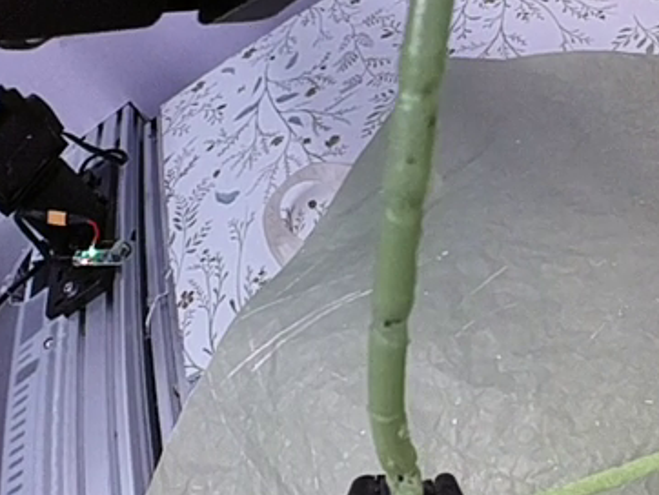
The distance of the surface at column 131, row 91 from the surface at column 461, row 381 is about 57.6 cm.
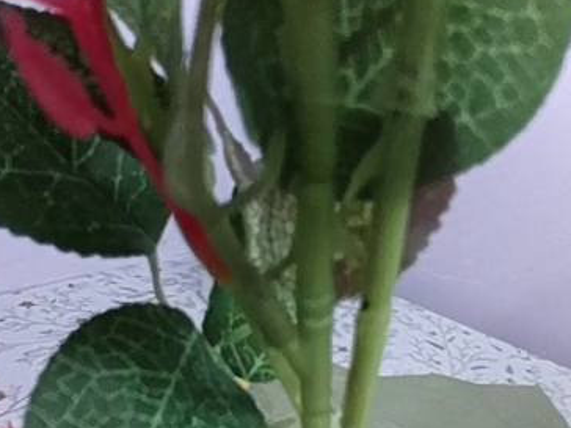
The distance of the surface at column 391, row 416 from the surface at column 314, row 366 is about 49.7 cm.
